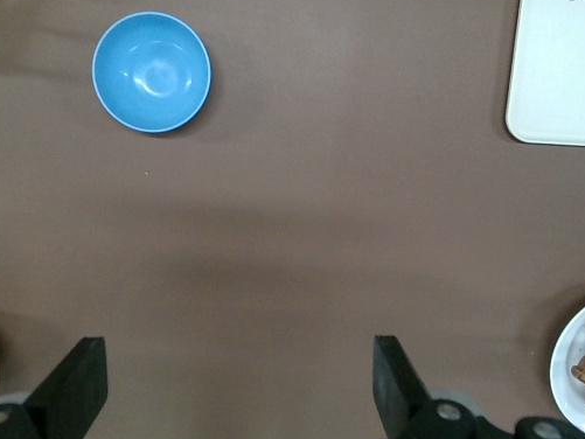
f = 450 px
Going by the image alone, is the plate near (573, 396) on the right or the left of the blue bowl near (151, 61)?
Right.

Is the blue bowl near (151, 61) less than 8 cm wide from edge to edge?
No.

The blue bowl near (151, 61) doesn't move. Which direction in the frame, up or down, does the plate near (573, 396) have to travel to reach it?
Up.

